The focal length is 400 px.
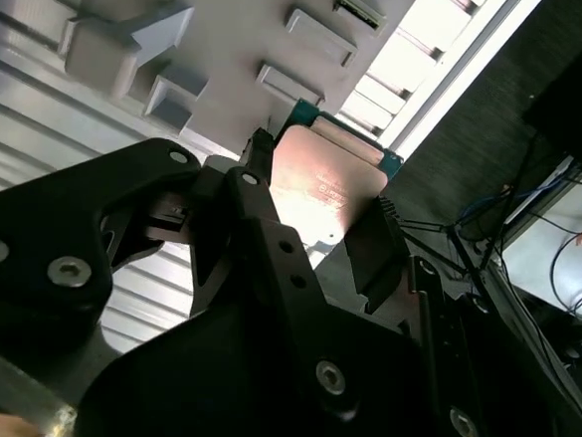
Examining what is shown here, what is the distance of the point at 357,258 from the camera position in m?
0.15

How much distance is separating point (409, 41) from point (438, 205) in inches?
45.29

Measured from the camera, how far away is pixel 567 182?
115.1 centimetres

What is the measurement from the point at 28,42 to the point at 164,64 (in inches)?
4.49

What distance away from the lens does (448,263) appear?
1131 mm

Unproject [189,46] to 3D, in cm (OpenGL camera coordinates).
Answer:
(-8.2, 13.9, -31.3)

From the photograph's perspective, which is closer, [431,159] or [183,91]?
[183,91]

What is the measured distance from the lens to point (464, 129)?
1.22 m

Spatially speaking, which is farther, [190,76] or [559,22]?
[559,22]

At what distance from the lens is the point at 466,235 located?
137.7cm

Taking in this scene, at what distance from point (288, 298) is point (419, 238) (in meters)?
1.37

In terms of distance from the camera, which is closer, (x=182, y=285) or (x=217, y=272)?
(x=217, y=272)

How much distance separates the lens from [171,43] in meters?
0.30

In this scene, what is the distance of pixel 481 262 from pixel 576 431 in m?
1.14

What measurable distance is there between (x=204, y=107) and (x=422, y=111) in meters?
0.19

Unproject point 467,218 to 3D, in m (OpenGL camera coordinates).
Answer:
(0.586, 0.000, -1.310)

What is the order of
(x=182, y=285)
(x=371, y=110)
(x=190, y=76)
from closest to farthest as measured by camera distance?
1. (x=190, y=76)
2. (x=371, y=110)
3. (x=182, y=285)

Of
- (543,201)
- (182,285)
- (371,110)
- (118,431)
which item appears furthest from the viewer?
(543,201)

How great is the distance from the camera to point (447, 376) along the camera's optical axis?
0.08 meters

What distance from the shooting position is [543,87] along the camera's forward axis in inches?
44.56

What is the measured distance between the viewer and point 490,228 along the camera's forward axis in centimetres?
134.5

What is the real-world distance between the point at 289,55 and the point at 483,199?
4.057ft

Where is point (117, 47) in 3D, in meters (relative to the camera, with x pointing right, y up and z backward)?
(-0.082, 0.081, -0.184)
